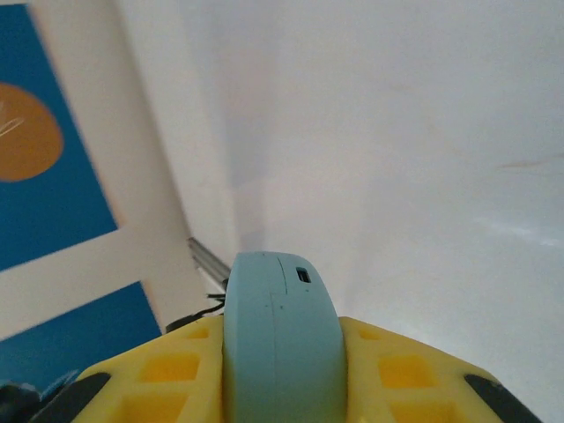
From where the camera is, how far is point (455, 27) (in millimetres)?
139

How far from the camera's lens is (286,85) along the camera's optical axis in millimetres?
253

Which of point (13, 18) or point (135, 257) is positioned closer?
point (13, 18)

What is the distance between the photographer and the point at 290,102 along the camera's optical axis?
0.844 ft

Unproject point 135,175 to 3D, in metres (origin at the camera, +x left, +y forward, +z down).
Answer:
(0.292, 0.698, -0.070)

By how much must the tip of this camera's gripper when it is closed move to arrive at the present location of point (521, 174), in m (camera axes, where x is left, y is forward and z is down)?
(-0.096, 0.044, -0.049)

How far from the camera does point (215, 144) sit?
16.66 inches

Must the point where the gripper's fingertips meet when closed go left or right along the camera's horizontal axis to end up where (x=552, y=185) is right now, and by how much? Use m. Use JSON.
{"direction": "right", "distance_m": 0.102}

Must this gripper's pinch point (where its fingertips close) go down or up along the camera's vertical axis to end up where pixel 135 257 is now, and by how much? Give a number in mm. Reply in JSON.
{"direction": "down", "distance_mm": 67}

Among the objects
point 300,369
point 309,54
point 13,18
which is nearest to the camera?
point 300,369

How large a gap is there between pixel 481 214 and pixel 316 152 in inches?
4.81

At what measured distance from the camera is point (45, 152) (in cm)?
61.4

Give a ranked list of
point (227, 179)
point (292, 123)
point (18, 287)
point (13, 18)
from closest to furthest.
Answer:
1. point (292, 123)
2. point (227, 179)
3. point (13, 18)
4. point (18, 287)

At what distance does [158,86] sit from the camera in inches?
21.73

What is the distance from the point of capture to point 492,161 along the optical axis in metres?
0.146

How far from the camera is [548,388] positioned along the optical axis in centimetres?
16.1

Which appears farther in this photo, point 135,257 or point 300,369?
point 135,257

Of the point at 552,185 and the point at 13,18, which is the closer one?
the point at 552,185

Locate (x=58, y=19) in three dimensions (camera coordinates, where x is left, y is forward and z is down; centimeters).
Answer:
(37.9, 58.7, -32.7)

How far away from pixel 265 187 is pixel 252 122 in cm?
6.4

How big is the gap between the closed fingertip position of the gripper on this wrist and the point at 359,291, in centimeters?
18.6

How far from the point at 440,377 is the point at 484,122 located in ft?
0.392

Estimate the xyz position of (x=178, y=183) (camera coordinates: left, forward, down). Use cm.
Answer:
(19.8, 67.9, -5.2)

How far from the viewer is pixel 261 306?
77mm

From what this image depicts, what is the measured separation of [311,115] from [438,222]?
0.112 metres

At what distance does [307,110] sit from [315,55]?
38 millimetres

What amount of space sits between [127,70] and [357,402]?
0.732 meters
